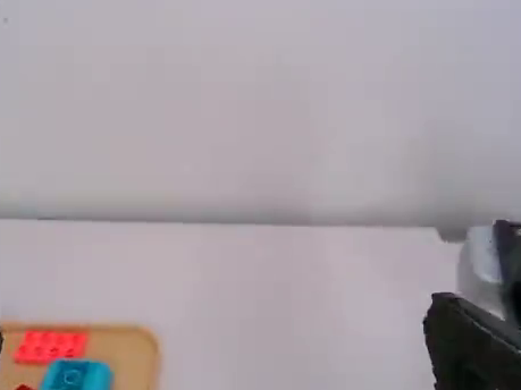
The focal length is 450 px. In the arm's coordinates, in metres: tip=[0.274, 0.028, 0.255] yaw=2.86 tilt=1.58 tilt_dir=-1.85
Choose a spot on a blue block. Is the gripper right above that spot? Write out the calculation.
Blue block: pixel (73, 381)
Going straight down, the gripper lands: below the image
Error right in the image ≈ -0.137 m
Error up in the image ≈ 0.193 m
Image right, in the arm's axes = (cos(yaw), sin(yaw)) = (cos(2.86), sin(2.86)) = (-0.961, 0.278)
Image up, in the arm's axes = (-sin(yaw), cos(yaw)) = (-0.278, -0.961)
Move = error right × image right + error up × image up = -0.137 × (-0.961, 0.278) + 0.193 × (-0.278, -0.961) = (0.078, -0.224) m
Goal = tip + move = (0.274, 0.028) + (0.078, -0.224) = (0.352, -0.196) m
Distance to move = √(0.078² + (-0.224)²) = 0.237 m
Lined up (within 0.02 m)? 0.237 ≥ 0.02, so no
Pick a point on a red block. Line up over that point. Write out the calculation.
Red block: pixel (40, 347)
Going straight down, the gripper lands: below the image
Error right in the image ≈ -0.182 m
Error up in the image ≈ 0.235 m
Image right, in the arm's axes = (cos(yaw), sin(yaw)) = (cos(2.86), sin(2.86)) = (-0.961, 0.278)
Image up, in the arm's axes = (-sin(yaw), cos(yaw)) = (-0.278, -0.961)
Move = error right × image right + error up × image up = -0.182 × (-0.961, 0.278) + 0.235 × (-0.278, -0.961) = (0.110, -0.276) m
Goal = tip + move = (0.274, 0.028) + (0.110, -0.276) = (0.384, -0.248) m
Distance to move = √(0.110² + (-0.276)²) = 0.297 m
Lined up to begin with (within 0.02 m)? 0.297 ≥ 0.02, so no
